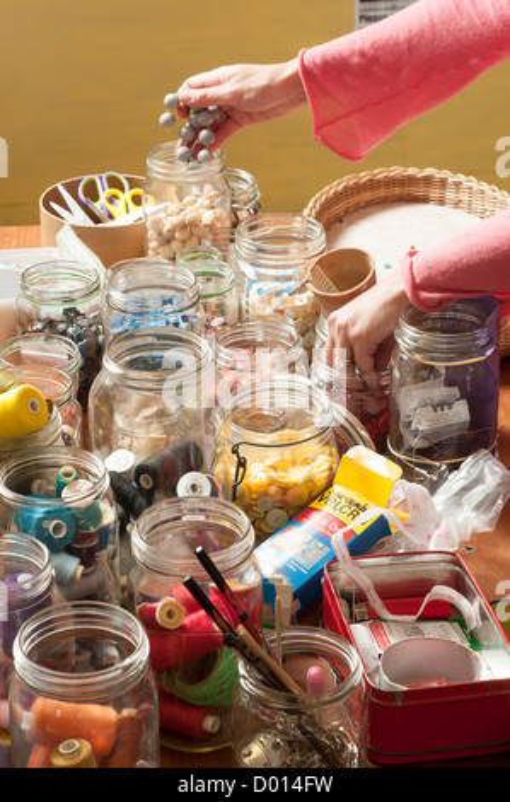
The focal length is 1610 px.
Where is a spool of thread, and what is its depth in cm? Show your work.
Location: (72, 724)
Edge pixels: (29, 719), (116, 729)
Size in the image = √((116 − 29)² + (729 − 719)²) = 88 px
Physical size ≈ 5.3 cm
Depth = focal length × physical size ÷ size in the image = 1610 × 5.3 ÷ 88 = 97.0 cm
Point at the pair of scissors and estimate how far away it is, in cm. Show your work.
Location: (110, 195)
Edge pixels: (79, 186), (140, 203)
Size in the image = √((140 − 79)² + (203 − 186)²) = 63 px
Physical size ≈ 7.2 cm
Depth = focal length × physical size ÷ size in the image = 1610 × 7.2 ÷ 63 = 184.0 cm
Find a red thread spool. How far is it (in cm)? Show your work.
Location: (183, 642)
Edge pixels: (150, 656), (217, 628)
Size in the image = √((217 − 150)² + (656 − 628)²) = 73 px
Physical size ≈ 4.9 cm
Depth = focal length × physical size ÷ size in the image = 1610 × 4.9 ÷ 73 = 108.1 cm
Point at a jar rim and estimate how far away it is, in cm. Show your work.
Location: (72, 627)
Edge pixels: (12, 652), (147, 644)
Size in the image = √((147 − 12)² + (652 − 644)²) = 135 px
Physical size ≈ 8.5 cm
Depth = focal length × physical size ÷ size in the image = 1610 × 8.5 ÷ 135 = 101.4 cm
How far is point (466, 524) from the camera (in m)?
1.349
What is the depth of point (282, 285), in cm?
159.4
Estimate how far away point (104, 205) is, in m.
1.802
